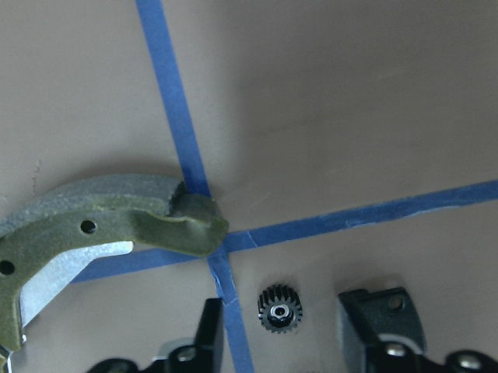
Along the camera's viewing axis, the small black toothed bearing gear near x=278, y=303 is 186 millimetres out.
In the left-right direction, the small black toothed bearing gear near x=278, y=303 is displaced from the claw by 2 millimetres right.
